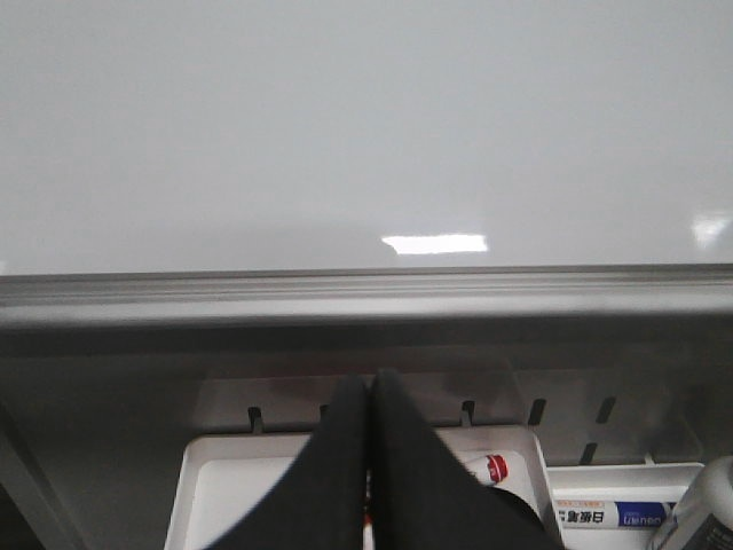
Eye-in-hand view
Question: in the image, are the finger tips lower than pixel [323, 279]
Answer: Yep

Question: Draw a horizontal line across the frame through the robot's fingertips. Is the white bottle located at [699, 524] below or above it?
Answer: Below

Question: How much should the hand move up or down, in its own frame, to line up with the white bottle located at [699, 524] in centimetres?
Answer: Down 15.0 cm

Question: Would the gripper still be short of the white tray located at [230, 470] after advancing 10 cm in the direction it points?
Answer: Yep

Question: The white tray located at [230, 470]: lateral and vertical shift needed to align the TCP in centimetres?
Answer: Left 7.7 cm / down 15.0 cm

